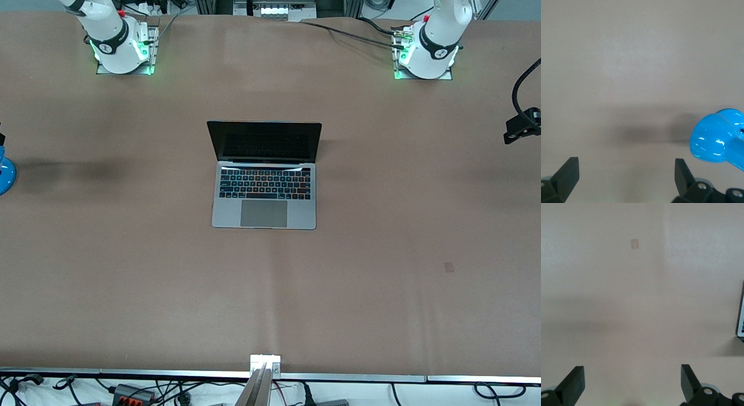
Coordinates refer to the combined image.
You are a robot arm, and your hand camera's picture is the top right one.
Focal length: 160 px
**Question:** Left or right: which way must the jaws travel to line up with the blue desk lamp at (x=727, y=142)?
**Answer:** right

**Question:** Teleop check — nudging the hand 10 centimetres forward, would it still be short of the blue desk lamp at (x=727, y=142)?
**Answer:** yes

